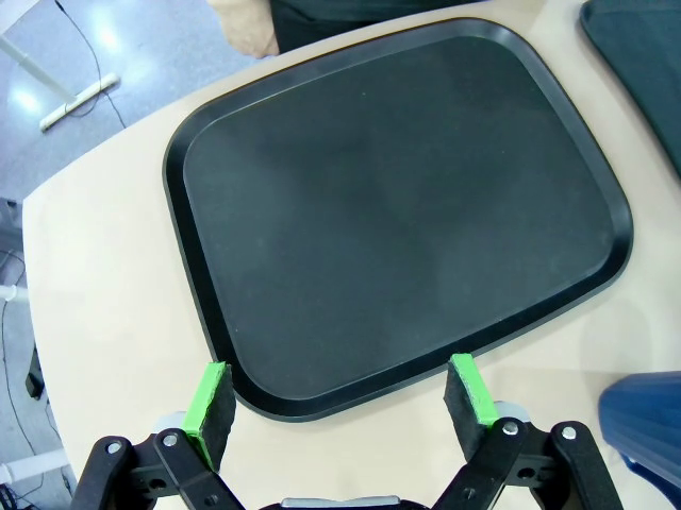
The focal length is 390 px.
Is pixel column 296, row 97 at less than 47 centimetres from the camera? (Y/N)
Y
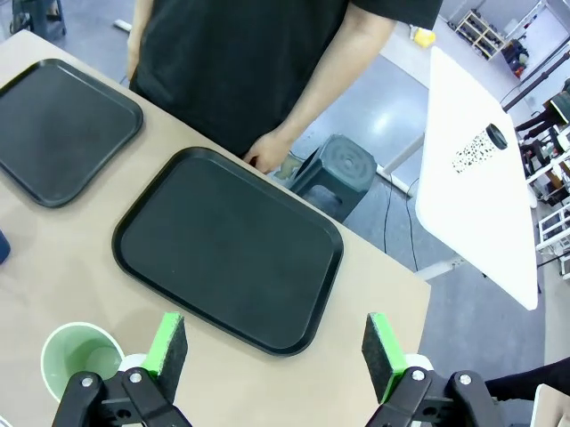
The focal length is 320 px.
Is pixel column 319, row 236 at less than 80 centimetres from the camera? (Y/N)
Y
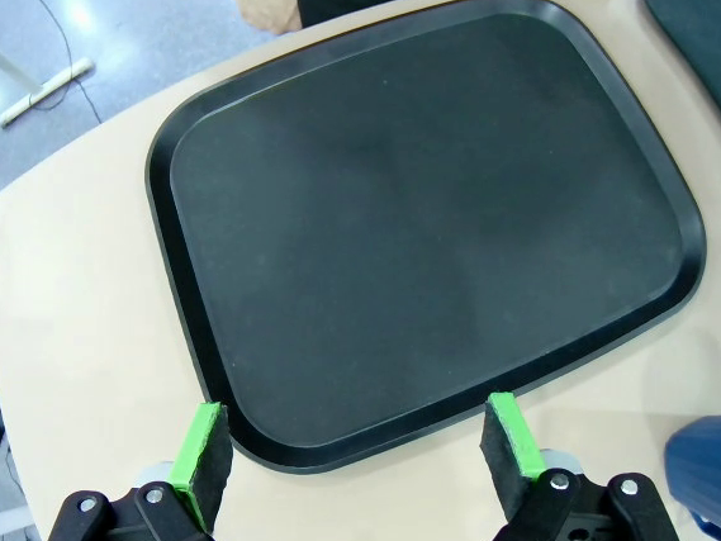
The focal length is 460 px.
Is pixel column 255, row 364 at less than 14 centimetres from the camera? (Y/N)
N
